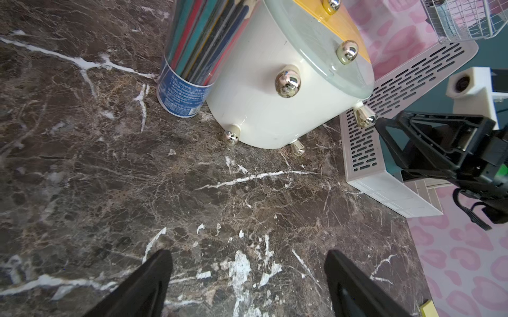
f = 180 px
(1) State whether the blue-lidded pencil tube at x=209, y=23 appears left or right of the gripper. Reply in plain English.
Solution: From the hand's current position, the blue-lidded pencil tube is to the left.
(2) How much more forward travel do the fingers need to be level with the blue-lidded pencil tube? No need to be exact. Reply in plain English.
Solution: The forward distance from the fingertips along the gripper's axis to the blue-lidded pencil tube is 5 inches.
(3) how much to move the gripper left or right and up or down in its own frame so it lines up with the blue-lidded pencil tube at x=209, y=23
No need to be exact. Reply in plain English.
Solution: The alignment correction needed for the blue-lidded pencil tube at x=209, y=23 in the gripper's frame is 1 inch left and 5 inches up.
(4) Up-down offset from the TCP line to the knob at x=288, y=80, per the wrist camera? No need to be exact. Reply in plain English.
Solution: In the wrist view, the vertical jog that puts the tool tip in line with the knob at x=288, y=80 is 3 inches up.
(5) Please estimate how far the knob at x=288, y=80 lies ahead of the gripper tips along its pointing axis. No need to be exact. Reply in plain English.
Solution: Along the tool axis, the knob at x=288, y=80 sits beyond the tool tip by 4 inches.
